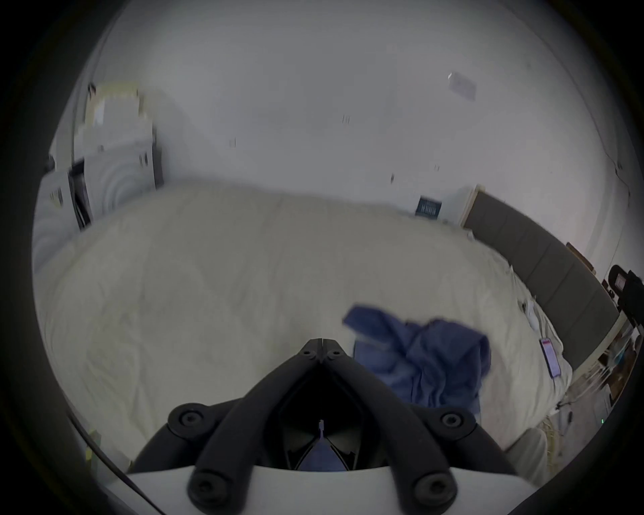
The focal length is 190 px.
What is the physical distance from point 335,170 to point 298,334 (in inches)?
37.73

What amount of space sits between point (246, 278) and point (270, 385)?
0.35 meters

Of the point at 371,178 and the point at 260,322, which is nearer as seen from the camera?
the point at 260,322

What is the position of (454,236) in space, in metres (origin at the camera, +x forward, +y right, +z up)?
(0.854, 0.700, 0.117)

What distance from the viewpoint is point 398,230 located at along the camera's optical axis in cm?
76.0

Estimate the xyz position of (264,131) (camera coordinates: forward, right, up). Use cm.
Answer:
(88.9, -33.0, 71.7)

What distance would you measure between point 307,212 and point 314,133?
526 mm

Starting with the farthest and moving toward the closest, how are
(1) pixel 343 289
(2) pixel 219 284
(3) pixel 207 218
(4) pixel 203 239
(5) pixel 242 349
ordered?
(3) pixel 207 218 → (4) pixel 203 239 → (1) pixel 343 289 → (2) pixel 219 284 → (5) pixel 242 349

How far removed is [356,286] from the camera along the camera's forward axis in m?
0.43

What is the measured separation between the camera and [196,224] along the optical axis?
1.729 ft

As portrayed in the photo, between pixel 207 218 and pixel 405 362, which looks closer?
pixel 405 362

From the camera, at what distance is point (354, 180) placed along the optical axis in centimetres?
104.5

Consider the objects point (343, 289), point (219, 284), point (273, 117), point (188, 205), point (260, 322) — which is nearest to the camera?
point (260, 322)

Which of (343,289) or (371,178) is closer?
(343,289)

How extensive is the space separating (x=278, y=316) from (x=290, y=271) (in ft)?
0.42

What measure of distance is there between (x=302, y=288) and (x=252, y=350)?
16.8cm

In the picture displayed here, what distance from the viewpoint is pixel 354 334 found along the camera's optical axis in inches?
12.82

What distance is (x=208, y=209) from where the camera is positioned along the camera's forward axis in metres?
0.63

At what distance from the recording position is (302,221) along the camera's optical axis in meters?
0.67

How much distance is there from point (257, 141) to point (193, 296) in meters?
0.97

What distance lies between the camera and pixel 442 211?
3.653ft

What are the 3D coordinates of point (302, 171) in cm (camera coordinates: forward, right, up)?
(102.1, -11.7, 50.2)

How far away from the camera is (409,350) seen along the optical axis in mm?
273
